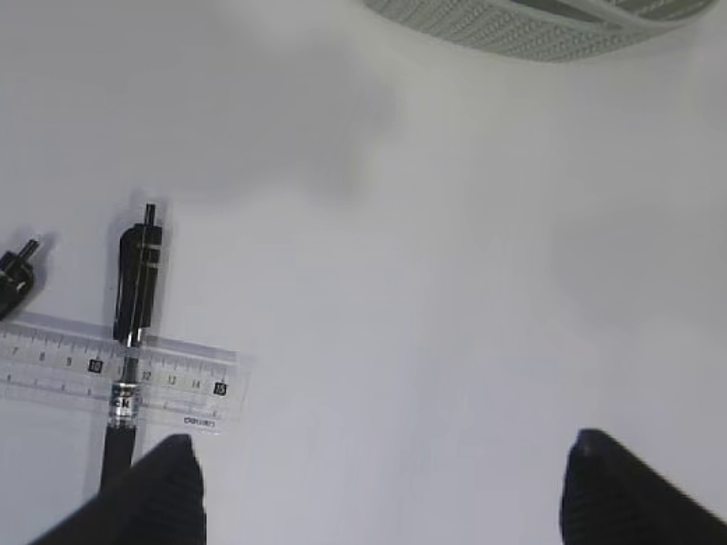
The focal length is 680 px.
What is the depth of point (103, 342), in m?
0.283
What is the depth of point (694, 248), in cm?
35.9
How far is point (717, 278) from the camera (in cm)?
36.3
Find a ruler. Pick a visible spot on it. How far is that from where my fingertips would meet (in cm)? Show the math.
Where the fingertips would meet: pixel (381, 451), depth ≈ 12.1 cm
Ruler: pixel (36, 358), depth ≈ 27.7 cm
Forward = object depth - fingertip depth = 27.7 - 12.1 = 15.6 cm
Right of the fingertips ≈ -14.0 cm
Down from the fingertips ≈ -0.5 cm
Straight-line distance = √(forward² + right² + down²) = √(15.6² + (-14.0)² + (-0.5)²) = 21.0 cm
